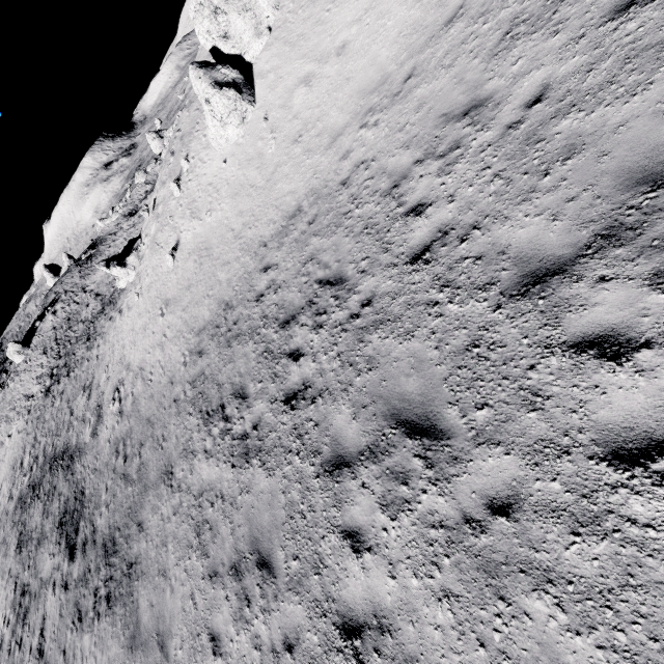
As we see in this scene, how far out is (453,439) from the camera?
14.2ft

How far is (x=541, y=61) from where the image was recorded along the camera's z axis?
17.3ft

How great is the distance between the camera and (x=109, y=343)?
25.3 metres

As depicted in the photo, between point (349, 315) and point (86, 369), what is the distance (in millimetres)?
29460

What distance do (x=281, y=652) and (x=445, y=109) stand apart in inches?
398

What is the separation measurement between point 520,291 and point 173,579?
1012 cm

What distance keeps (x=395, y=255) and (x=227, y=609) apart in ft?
25.1

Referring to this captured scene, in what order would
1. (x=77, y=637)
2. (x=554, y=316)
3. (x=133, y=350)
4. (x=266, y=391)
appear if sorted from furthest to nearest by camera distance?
1. (x=133, y=350)
2. (x=77, y=637)
3. (x=266, y=391)
4. (x=554, y=316)

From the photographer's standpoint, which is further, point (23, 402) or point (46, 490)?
point (23, 402)

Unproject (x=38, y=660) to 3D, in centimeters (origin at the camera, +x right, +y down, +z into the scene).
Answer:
(-1093, 1225, 1238)

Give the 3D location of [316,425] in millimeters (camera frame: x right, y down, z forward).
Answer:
(-295, 1839, 6504)

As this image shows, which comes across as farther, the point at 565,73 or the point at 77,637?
the point at 77,637

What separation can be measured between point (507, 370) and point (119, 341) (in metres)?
24.0

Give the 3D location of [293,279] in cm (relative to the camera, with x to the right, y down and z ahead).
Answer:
(-108, -146, 925)

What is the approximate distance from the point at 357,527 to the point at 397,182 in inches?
262

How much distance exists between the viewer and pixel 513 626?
3229 mm

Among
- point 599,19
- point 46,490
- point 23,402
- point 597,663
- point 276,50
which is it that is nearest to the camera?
point 597,663

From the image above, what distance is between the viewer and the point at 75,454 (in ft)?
65.6

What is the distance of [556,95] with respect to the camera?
488cm

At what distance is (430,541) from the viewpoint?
13.5ft

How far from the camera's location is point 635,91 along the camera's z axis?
4.02 m

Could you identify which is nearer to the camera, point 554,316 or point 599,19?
point 554,316

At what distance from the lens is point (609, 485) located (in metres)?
3.06
